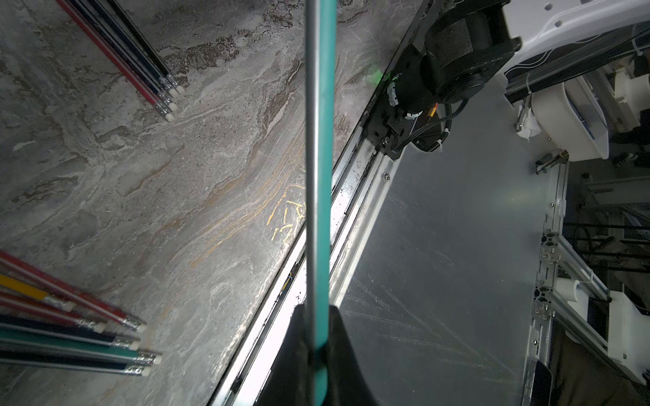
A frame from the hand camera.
The spot at 283,151 lies at roughly 278 mm from the camera.
The spot at 287,50 lies at roughly 297 mm from the camera.
The teal pencil at 322,176 lies at roughly 56 mm from the camera.
The spot at 94,283 lies at roughly 191 mm from the camera.
The spot at 160,203 lies at roughly 218 mm from the camera.
The spot at 454,381 lies at roughly 341 mm from the camera.
Straight-line distance, the teal pencil at 322,176 to the spot at 94,283: 245 mm.
